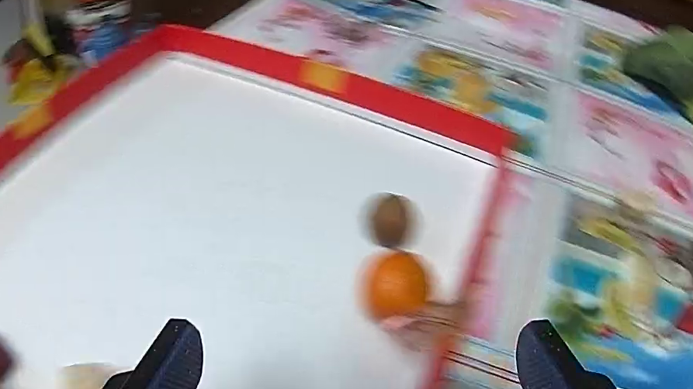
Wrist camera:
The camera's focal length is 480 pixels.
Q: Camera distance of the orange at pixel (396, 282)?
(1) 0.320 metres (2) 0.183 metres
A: 2
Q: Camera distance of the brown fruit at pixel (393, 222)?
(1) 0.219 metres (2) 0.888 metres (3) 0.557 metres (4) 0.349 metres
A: 1
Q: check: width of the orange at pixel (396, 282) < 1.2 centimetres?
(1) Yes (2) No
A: 2
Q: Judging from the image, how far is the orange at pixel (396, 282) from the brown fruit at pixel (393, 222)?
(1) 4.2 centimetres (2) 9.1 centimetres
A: 1
